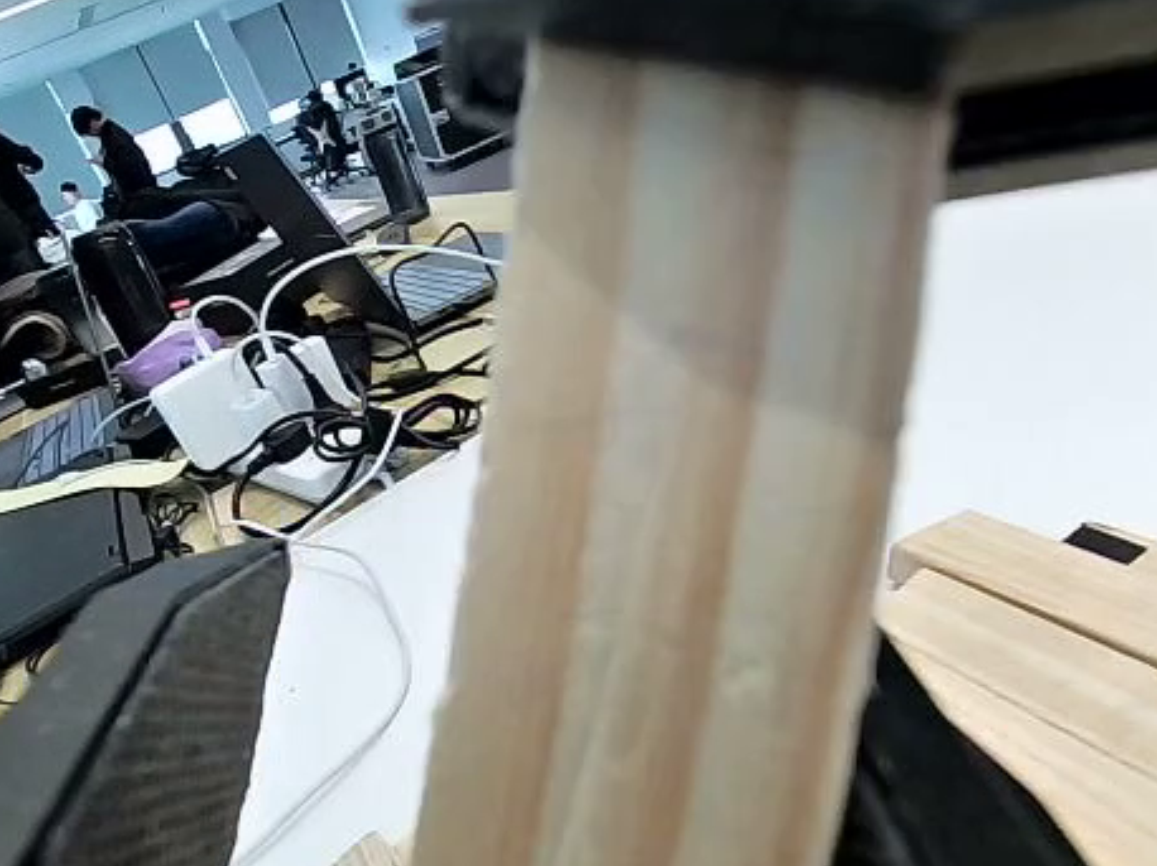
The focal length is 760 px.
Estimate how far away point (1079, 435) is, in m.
0.329
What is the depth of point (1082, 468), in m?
0.313
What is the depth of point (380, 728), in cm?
33.6
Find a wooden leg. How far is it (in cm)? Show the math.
Location: (642, 756)
Edge pixels: (470, 556), (867, 617)
Size in the image = sqrt((867 - 470)**2 + (617 - 556)**2) = 402 px
True size ~ 2.8 cm
Distance from the camera = focal length * true size / size in the image = 760 * 2.8 / 402 = 5.3 cm
